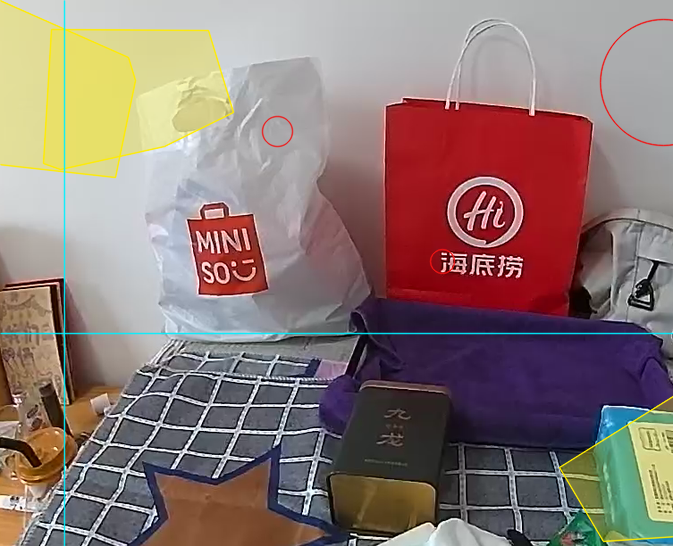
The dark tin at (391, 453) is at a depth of 37.4 cm.
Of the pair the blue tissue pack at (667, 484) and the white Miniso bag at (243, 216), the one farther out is the white Miniso bag.
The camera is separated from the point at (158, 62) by 71.8 cm.
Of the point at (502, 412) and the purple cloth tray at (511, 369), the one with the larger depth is the purple cloth tray at (511, 369).
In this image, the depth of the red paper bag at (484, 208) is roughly 60.3 cm.
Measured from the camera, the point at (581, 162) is 56.5 cm away.
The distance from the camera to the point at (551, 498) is 39.7 cm.
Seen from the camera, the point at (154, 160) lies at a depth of 59.4 cm.
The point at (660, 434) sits 37.9 cm from the camera.
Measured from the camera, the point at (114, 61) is 72.6 cm away.
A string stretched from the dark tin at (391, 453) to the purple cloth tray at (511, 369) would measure 25.1 cm.
